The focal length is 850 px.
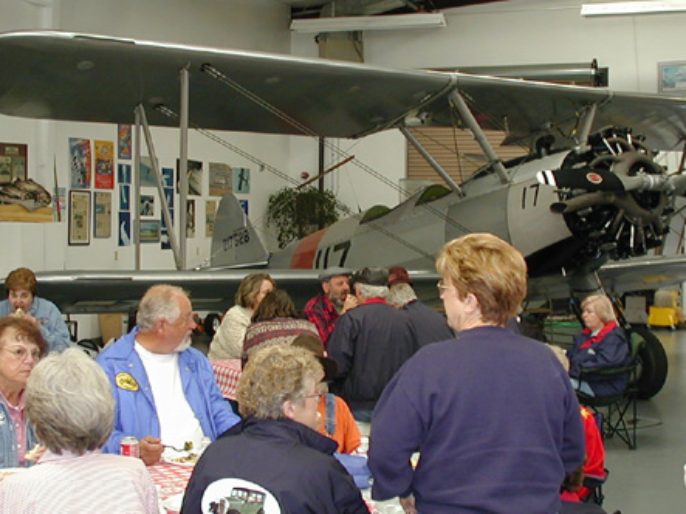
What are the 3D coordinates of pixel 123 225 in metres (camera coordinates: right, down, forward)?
(-2.95, -0.43, 11.50)

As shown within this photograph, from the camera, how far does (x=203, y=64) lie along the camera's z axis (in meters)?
5.94

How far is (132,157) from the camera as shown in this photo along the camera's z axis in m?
11.6

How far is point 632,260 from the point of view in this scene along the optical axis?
8.66 m

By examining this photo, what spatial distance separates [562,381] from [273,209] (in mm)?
12893

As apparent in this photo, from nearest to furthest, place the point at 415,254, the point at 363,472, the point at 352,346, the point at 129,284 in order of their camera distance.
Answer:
the point at 363,472
the point at 352,346
the point at 129,284
the point at 415,254

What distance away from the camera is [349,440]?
3344 millimetres

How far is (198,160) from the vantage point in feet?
42.1

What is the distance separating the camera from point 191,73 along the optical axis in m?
6.16

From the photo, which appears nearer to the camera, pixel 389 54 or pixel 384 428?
pixel 384 428

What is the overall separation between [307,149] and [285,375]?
1379 centimetres

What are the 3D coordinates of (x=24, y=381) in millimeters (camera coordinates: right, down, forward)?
(-1116, 437, 3004)

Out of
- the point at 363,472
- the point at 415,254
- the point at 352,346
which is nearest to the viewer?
the point at 363,472

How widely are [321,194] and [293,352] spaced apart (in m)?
12.5

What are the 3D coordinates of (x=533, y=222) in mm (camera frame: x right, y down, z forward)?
(1444, -264, 6387)

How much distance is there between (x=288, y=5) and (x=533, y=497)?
14661 mm

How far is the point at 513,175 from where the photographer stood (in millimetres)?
6797

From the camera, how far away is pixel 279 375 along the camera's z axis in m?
2.06

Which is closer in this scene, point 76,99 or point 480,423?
point 480,423

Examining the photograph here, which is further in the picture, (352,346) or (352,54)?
(352,54)

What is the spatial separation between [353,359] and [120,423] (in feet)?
5.54

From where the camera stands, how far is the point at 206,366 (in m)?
3.26

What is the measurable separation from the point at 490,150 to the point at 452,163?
8568mm
